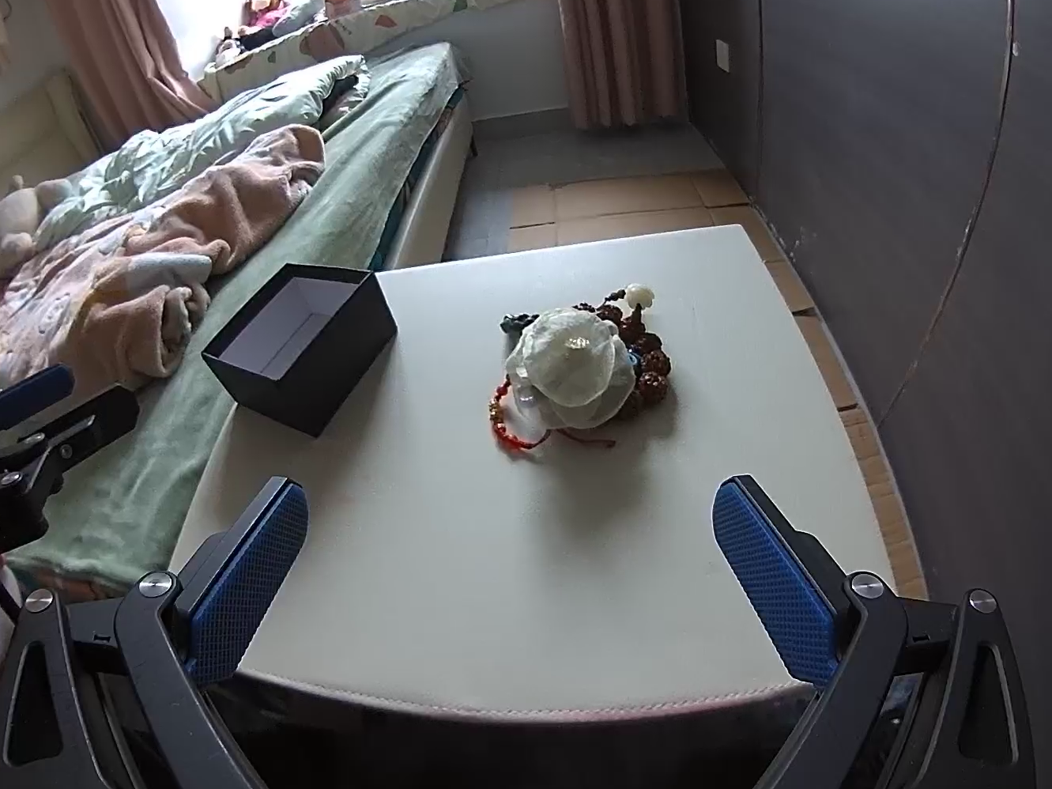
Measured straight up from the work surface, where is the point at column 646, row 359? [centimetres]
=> Its height is 1.5 cm.
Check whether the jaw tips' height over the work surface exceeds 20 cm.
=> No
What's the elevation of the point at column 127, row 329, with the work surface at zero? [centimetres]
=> Its height is 7.1 cm.
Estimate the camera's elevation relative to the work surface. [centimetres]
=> It's 23.8 cm up.
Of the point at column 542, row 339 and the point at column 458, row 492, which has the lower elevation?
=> The point at column 458, row 492 is lower.
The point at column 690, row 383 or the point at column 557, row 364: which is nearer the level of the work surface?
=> The point at column 690, row 383 is lower.
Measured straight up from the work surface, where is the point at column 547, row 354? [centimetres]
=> Its height is 5.2 cm.
